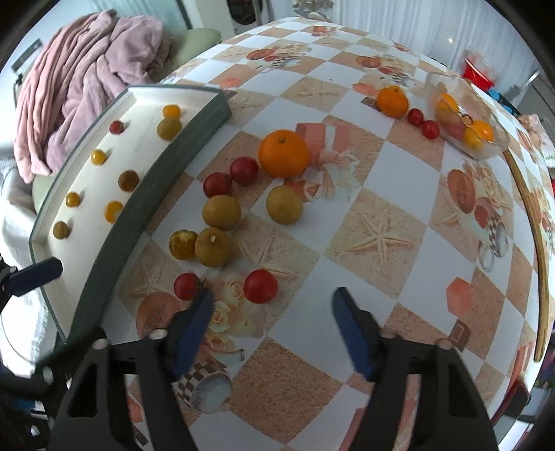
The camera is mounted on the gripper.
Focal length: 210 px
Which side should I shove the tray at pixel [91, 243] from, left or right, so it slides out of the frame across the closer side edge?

Right

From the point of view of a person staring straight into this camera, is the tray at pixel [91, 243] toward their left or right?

Right

